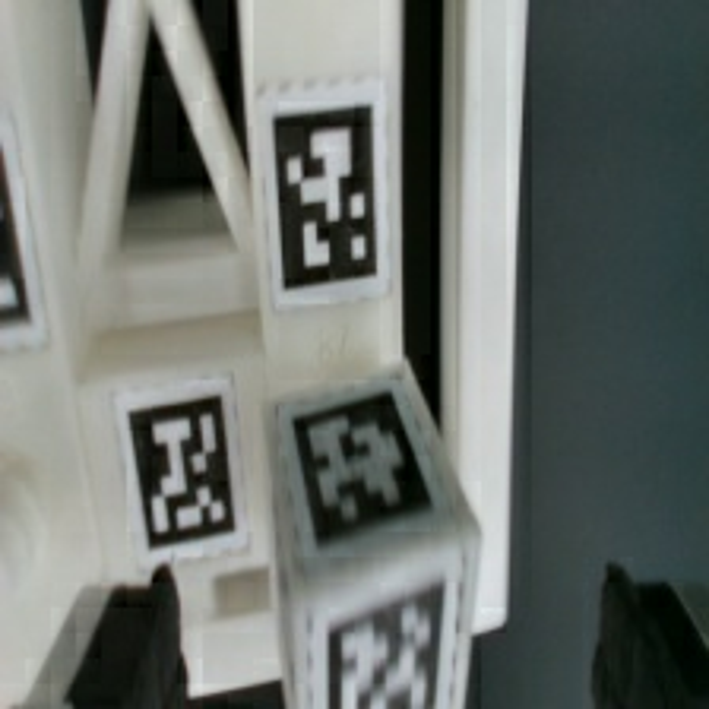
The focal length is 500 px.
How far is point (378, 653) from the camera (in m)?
0.083
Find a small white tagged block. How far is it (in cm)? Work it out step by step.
Position in the image: (378, 539)
Edge pixels: (276, 544), (475, 538)
Apparent size = √((475 - 276)² + (544 - 538)²) = 199 px
Real size ≈ 3.3 cm
Depth = focal length · real size / apparent size = 500 · 3.3 / 199 = 8.3 cm
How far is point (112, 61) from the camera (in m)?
0.103
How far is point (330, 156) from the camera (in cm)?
10.1
